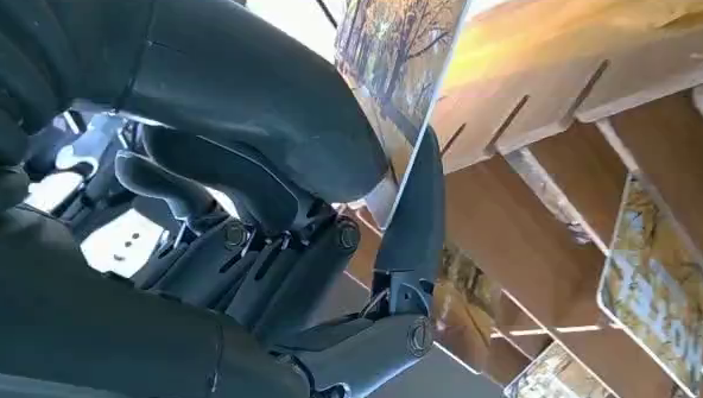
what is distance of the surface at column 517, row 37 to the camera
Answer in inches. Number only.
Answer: 7.9
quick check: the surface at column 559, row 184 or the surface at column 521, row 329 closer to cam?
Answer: surface at column 559, row 184
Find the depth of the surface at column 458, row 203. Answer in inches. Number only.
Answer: 8.0
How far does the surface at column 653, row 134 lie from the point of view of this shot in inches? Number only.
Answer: 5.3
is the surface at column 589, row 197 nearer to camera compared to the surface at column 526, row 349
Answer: Yep.
